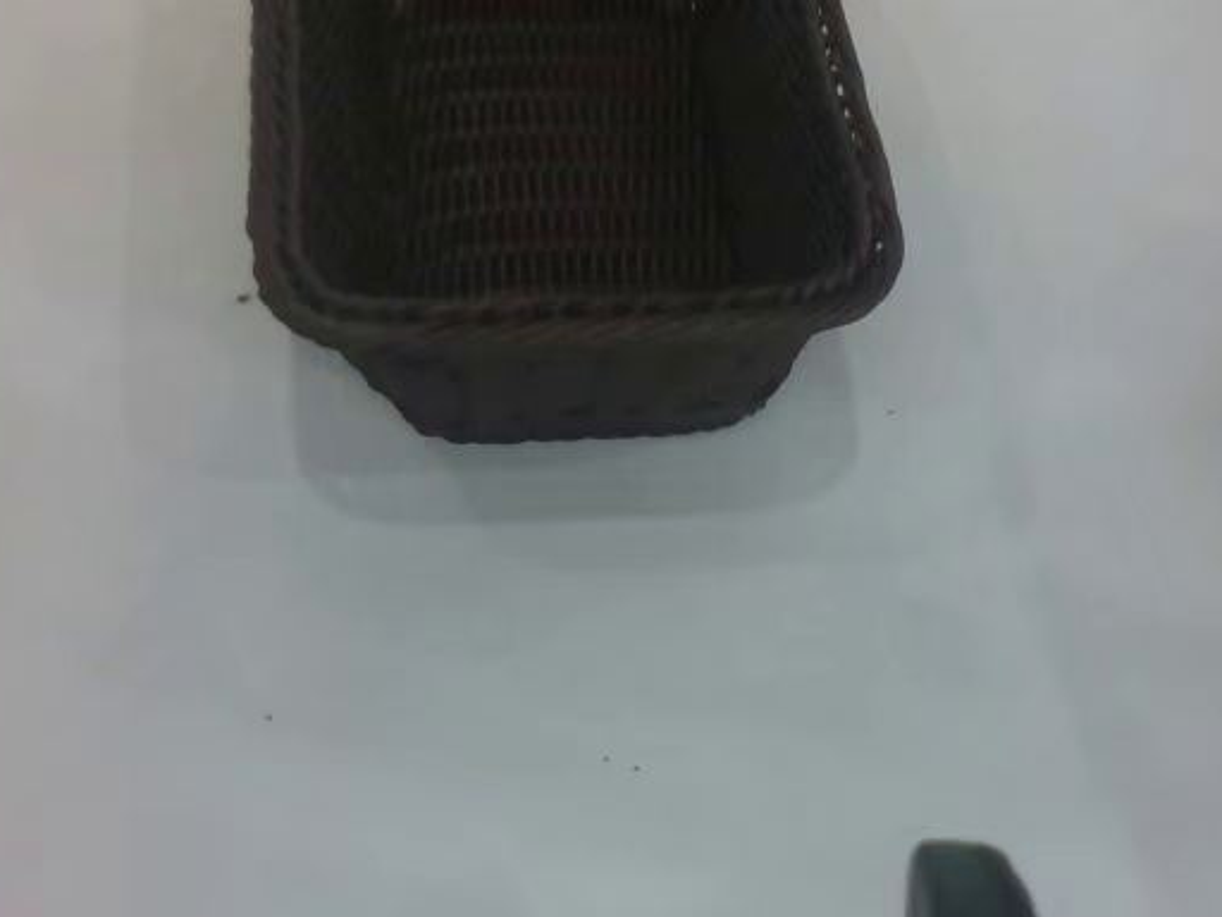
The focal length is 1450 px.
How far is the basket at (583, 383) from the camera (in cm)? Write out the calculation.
Real size ≈ 19.6 cm
Edges: (247, 222), (900, 222)
Apparent size = 900 - 247 = 653 px
Distance = focal length · real size / apparent size = 1450 · 19.6 / 653 = 43.5 cm
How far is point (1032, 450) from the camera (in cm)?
54.6
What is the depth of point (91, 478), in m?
0.506
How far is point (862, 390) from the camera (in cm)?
55.4
